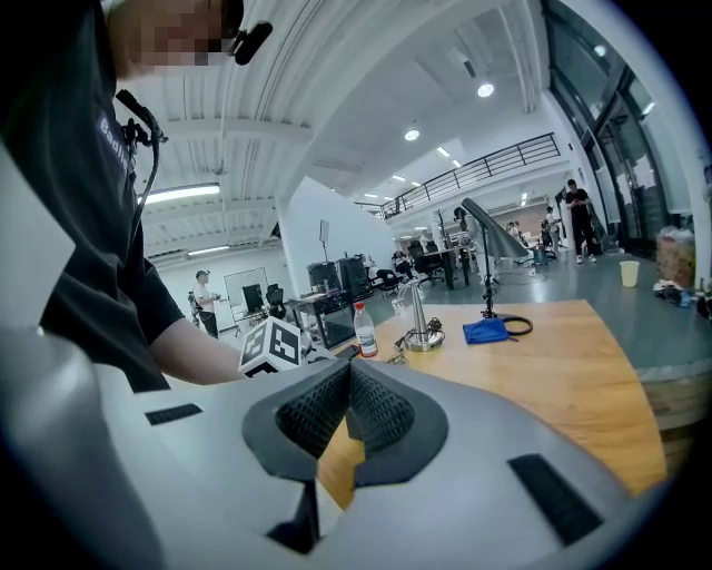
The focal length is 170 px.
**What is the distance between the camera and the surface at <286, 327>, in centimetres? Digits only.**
23.5

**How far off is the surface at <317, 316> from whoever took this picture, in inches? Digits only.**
69.8

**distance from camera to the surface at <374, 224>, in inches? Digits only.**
185.0

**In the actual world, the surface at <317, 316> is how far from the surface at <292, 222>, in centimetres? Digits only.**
239.9

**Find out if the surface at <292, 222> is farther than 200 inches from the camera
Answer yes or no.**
no

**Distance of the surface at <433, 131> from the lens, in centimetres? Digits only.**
303.4

